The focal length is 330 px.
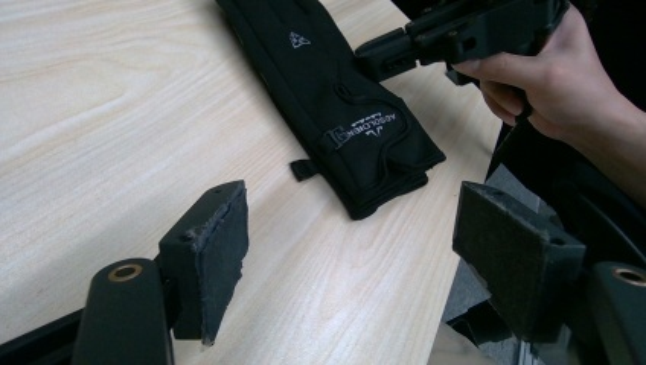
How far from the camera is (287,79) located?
0.229 metres

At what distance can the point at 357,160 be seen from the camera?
211 mm

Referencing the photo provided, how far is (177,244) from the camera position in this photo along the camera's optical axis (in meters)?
0.066

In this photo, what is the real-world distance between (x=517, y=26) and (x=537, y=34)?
18 millimetres

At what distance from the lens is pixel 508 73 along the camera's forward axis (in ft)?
0.746

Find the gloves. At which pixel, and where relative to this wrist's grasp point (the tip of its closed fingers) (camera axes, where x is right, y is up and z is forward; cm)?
(335, 92), offset (-0.1, 7.1, 11.9)

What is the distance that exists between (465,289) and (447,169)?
1021mm

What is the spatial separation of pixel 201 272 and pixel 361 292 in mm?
142

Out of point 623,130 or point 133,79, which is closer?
point 133,79

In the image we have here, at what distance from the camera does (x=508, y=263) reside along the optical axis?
0.078 m

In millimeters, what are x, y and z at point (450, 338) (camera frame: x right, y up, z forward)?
(131, -161, 339)

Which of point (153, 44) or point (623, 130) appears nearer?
point (153, 44)

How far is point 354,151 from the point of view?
0.213m

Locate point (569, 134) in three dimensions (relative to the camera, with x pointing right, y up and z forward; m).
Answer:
(0.192, 0.038, 0.257)

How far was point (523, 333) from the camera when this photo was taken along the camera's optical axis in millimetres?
72

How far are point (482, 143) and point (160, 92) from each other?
0.980 feet

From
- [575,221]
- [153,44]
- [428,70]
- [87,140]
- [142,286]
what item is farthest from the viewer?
[428,70]

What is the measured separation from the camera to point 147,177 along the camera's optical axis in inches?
6.48
